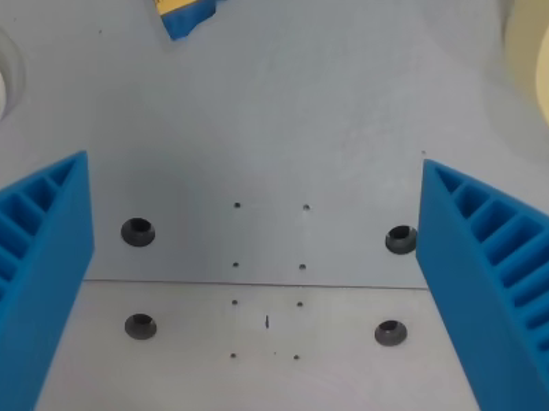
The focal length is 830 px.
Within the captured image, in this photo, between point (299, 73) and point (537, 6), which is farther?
point (299, 73)

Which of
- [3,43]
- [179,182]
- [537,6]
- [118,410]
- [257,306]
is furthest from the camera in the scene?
[118,410]

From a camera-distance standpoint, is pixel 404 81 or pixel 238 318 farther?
pixel 238 318

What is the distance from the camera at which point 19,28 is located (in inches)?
15.31

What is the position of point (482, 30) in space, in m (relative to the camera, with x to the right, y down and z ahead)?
(0.098, -0.083, 0.393)

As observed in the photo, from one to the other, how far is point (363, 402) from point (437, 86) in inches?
7.80

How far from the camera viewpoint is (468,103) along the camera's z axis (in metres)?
0.41

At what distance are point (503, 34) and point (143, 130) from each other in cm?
18.0

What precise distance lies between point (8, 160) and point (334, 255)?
0.582 ft

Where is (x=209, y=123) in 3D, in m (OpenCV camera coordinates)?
(-0.033, -0.041, 0.413)

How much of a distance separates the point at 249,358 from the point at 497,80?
8.17 inches

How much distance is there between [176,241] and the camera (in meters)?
0.45

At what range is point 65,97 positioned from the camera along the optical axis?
40.5cm

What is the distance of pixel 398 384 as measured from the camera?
49.1 centimetres

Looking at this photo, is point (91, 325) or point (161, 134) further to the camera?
point (91, 325)

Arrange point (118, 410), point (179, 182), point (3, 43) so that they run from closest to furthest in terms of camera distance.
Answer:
point (3, 43) < point (179, 182) < point (118, 410)

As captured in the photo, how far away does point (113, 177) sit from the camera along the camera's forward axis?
1.399 feet

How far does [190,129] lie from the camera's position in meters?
0.41

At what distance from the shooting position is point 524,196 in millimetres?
435

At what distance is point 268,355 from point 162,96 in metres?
0.17

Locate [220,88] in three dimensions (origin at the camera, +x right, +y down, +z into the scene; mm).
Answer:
(-27, -58, 405)

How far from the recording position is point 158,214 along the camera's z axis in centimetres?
43.7

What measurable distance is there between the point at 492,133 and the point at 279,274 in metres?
0.14
